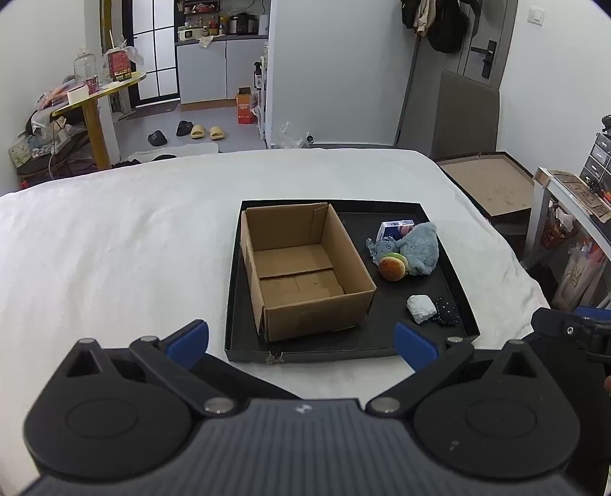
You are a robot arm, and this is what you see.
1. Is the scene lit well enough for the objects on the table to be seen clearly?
Yes, the scene is evenly and brightly lit, and the objects on the table are clearly visible.
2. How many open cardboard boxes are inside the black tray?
There is one open cardboard box inside the black tray.
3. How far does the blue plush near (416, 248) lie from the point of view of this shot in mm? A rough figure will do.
The blue plush near (416, 248) sits about 438 mm away.
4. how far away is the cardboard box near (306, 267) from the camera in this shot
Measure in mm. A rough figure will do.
About 449 mm from the camera.
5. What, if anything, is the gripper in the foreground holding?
The gripper is not holding anything.
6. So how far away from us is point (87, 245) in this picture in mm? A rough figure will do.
Around 471 mm.
